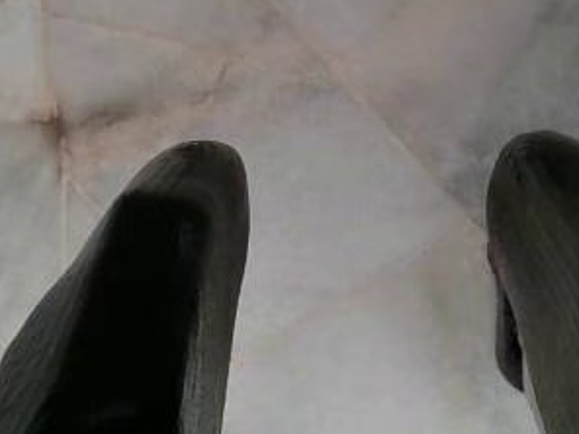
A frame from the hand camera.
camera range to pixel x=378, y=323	69 cm
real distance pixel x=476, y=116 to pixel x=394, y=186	9 cm
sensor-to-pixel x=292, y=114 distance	69 cm
